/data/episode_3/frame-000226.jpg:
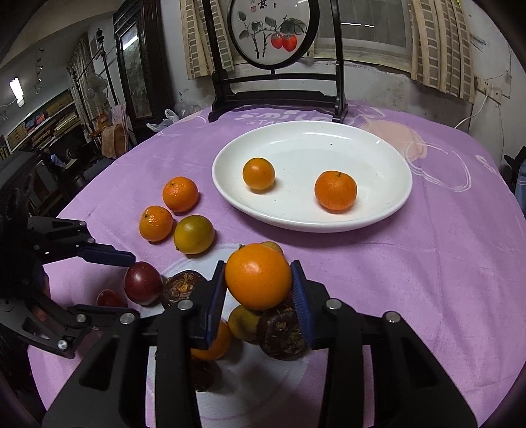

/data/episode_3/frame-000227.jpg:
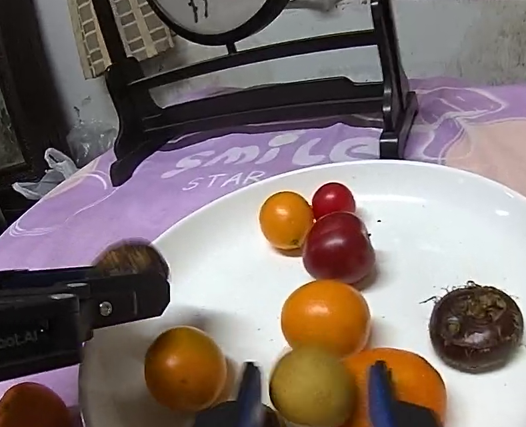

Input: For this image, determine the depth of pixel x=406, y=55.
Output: Close to 0.925 m.
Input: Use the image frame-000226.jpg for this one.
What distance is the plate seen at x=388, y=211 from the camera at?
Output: Depth: 0.151 m.
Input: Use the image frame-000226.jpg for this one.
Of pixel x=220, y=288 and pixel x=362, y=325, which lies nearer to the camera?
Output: Pixel x=362, y=325, by the look of it.
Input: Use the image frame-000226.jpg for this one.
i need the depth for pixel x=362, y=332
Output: Its depth is about 0.061 m.
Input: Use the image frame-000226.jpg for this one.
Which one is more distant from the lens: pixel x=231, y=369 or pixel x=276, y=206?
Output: Pixel x=276, y=206, I'd say.
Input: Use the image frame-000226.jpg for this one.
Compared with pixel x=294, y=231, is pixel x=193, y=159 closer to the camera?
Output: Nope
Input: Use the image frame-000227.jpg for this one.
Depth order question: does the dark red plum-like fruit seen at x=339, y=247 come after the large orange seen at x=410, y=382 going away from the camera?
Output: Yep
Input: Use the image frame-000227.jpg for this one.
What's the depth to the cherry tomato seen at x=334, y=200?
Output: It's roughly 0.255 m from the lens.
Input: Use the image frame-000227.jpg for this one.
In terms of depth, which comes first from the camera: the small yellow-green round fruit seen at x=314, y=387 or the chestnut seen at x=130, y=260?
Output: It looks like the small yellow-green round fruit is nearer.
